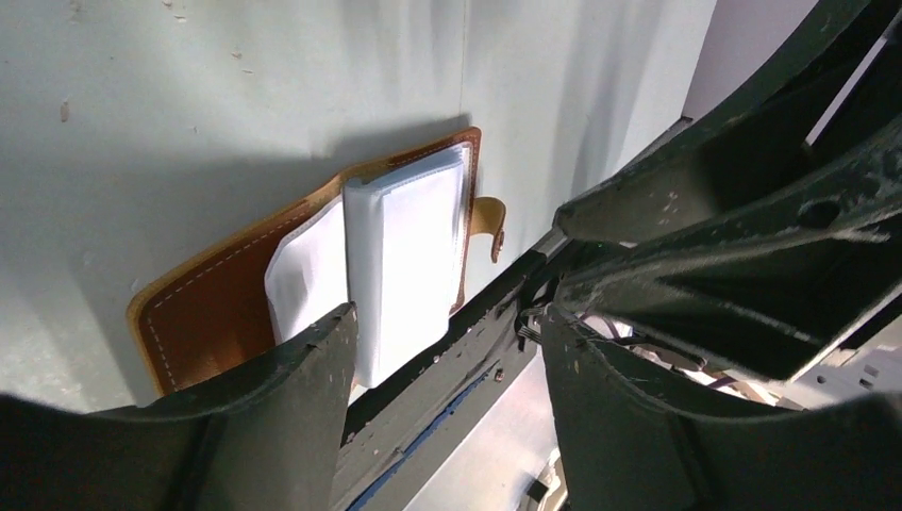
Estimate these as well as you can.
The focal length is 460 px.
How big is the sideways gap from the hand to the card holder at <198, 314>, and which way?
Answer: Left: 72 millimetres
